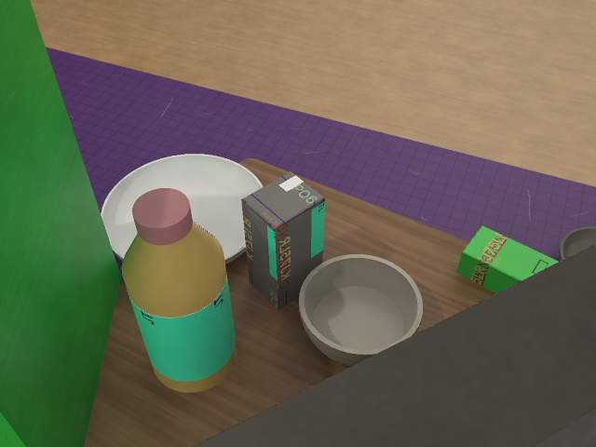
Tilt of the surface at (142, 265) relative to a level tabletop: 60°
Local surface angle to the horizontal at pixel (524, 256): 0°
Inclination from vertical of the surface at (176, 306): 0°
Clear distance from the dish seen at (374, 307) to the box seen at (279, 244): 0.005 meters
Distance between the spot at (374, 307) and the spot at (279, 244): 0.094 meters
